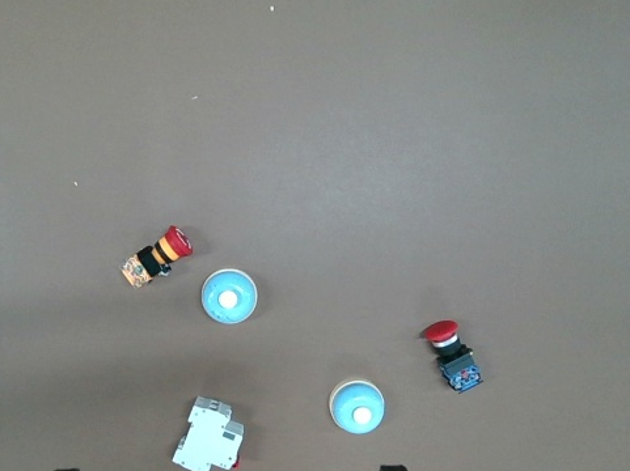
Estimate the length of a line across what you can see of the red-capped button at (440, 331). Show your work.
Real size ≈ 3.7 cm
Opposite edges: (426, 337), (458, 325)
Apparent size = sqrt((458 - 426)^2 + (337 - 325)^2) = 34 px
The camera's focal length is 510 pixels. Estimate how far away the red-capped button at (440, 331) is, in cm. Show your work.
Depth = focal length * real size / apparent size = 510 * 3.7 / 34 = 55.5 cm
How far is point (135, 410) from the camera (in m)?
0.61
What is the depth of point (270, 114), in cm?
56.2
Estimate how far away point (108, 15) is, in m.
0.55
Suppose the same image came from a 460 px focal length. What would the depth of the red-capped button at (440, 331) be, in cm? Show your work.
Depth = focal length * real size / apparent size = 460 * 3.7 / 34 = 50.1 cm
